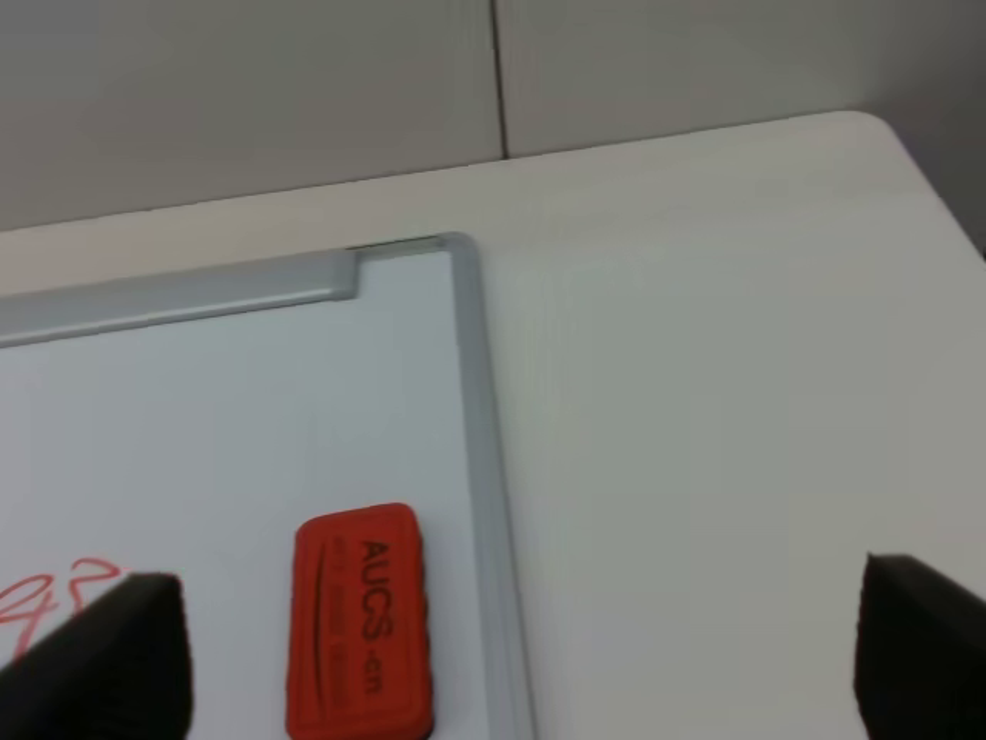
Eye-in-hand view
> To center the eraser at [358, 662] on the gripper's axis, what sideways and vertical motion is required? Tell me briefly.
Move the gripper 5.1 centimetres to the left and 17.8 centimetres down.
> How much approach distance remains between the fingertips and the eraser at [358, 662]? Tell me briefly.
20.5 centimetres along the approach axis.
